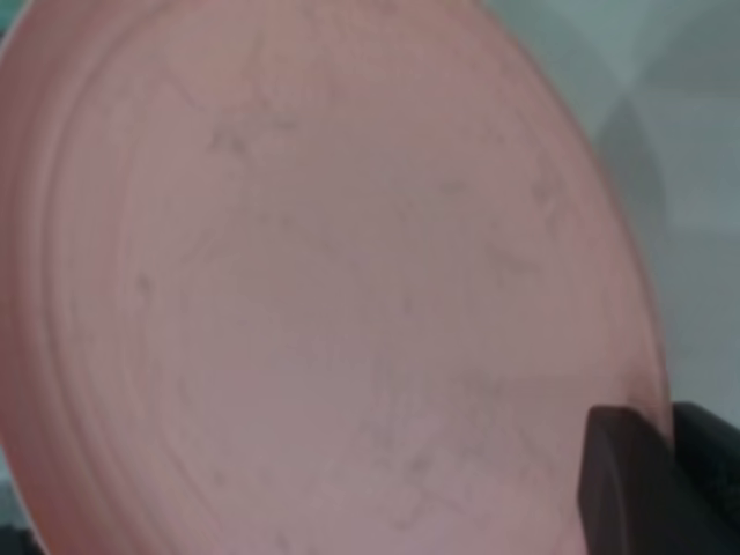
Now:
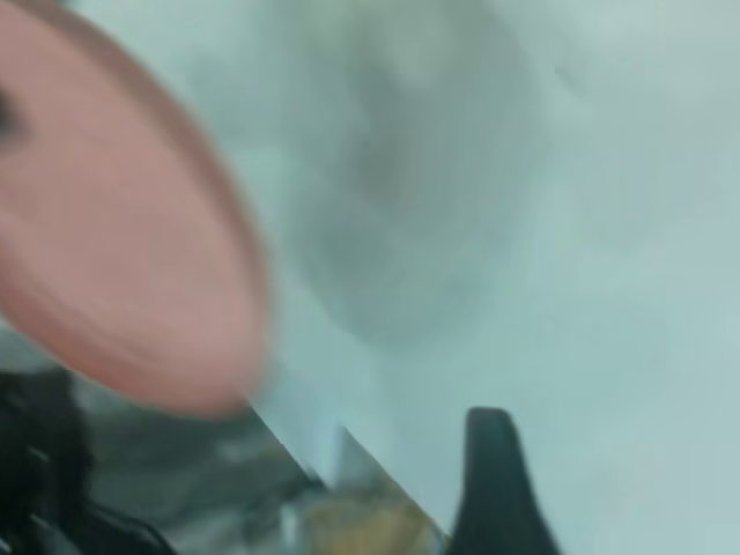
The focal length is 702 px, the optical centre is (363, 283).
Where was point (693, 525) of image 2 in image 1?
out of view
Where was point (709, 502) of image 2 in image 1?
out of view
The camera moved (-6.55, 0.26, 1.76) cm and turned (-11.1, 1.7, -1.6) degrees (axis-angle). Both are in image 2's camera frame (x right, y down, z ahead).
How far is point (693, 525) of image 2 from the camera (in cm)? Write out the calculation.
Same point in image 1: out of view, so can't triangulate
Depth ≈ 24.8 cm
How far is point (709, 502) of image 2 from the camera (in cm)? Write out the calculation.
Same point in image 1: out of view, so can't triangulate
Depth ≈ 24.2 cm
